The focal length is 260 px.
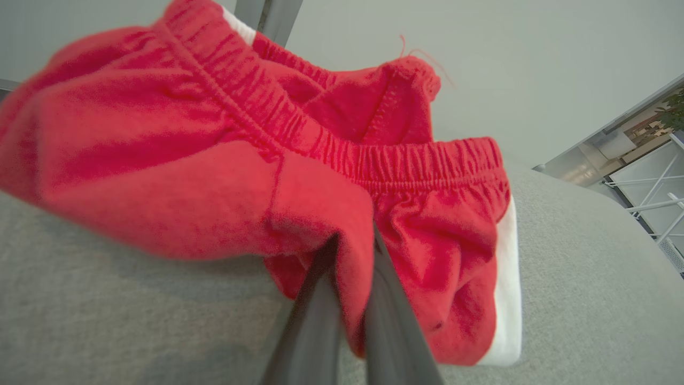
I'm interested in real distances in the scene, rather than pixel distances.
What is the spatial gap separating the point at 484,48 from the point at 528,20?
7.9 cm

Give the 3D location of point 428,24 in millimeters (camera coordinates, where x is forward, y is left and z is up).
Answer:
(417, -138, 303)

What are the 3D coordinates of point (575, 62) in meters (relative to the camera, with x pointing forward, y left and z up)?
(0.536, -0.492, 0.319)

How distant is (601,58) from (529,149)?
0.852 feet

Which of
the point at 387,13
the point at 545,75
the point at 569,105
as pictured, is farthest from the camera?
the point at 569,105

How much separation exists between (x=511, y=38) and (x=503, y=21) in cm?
4.6

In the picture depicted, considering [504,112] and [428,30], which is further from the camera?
[504,112]

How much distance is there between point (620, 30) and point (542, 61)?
16.9cm

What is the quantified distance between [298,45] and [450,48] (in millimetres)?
264

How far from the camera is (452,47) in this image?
456 millimetres

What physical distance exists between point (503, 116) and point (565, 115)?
0.199m

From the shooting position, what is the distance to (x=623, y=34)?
0.499 meters

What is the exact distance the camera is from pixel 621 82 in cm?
61.0

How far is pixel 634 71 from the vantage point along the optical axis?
1.932 feet

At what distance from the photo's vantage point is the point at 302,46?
39.9cm

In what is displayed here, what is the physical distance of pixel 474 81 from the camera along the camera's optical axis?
524 millimetres

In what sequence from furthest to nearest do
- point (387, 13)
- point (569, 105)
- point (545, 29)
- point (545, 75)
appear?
1. point (569, 105)
2. point (545, 75)
3. point (545, 29)
4. point (387, 13)

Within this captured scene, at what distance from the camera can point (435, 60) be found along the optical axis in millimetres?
465

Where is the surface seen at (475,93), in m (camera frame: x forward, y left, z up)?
(0.548, -0.276, 0.250)

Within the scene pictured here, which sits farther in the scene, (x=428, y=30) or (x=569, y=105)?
(x=569, y=105)

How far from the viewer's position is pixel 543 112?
63.8 centimetres

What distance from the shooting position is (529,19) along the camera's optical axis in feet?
1.444
